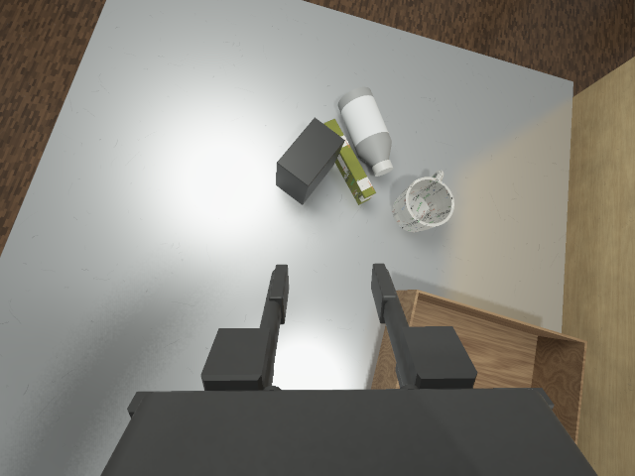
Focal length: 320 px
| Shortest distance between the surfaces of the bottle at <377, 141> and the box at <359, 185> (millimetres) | 11 millimetres |
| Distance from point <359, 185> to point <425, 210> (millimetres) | 129 millimetres |
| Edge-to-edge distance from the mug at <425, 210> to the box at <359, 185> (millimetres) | 39 millimetres |
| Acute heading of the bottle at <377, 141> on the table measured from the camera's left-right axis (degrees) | 70° |
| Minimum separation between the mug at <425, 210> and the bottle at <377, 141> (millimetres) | 38 millimetres |
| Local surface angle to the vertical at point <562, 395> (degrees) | 0° |
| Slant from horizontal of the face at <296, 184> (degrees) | 90° |
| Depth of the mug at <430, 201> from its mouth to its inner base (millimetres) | 60 millimetres |
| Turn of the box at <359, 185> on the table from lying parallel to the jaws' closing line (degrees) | 63° |
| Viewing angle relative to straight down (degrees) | 13° |
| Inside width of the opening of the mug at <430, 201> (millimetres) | 67 millimetres |
